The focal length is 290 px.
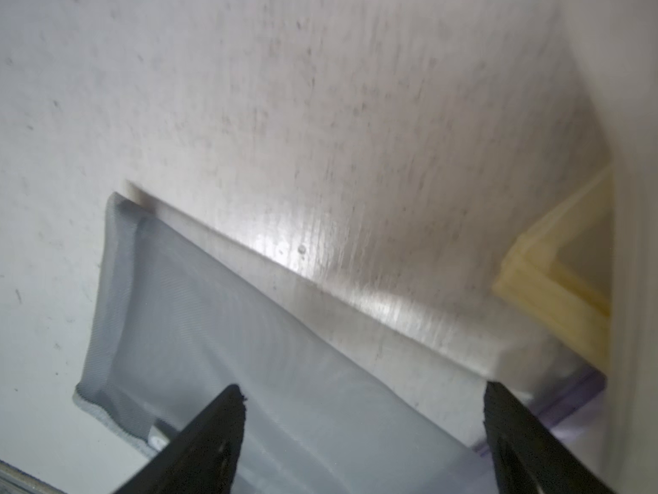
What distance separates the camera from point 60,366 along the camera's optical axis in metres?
0.183

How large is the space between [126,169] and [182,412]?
0.392ft

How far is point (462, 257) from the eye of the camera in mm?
89

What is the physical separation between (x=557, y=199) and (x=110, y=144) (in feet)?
0.514

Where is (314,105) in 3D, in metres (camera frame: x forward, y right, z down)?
(0.088, -0.004, -0.041)

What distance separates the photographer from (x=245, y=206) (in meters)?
0.108

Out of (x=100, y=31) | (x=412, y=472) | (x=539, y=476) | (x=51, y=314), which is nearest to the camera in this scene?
(x=539, y=476)

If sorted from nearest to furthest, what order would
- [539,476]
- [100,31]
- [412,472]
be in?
[539,476] → [100,31] → [412,472]

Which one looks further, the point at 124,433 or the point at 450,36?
the point at 124,433

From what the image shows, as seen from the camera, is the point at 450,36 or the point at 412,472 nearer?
the point at 450,36

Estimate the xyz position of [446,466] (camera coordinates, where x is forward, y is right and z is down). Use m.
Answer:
(0.119, 0.051, 0.087)

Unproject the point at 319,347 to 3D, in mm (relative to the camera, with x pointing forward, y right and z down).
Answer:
(120, -3, 38)

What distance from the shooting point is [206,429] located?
8.0 cm

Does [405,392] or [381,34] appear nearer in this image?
[381,34]

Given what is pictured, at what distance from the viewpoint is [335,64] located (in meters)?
0.083

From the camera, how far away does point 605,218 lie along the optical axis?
0.071 meters

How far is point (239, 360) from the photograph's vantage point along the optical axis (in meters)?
0.136

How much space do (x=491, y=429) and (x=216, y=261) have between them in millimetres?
115

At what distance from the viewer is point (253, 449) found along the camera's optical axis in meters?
0.155

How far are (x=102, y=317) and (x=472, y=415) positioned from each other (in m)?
0.177

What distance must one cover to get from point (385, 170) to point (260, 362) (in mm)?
96

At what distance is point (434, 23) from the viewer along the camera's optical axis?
71 mm

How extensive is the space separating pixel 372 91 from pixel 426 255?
0.050 metres
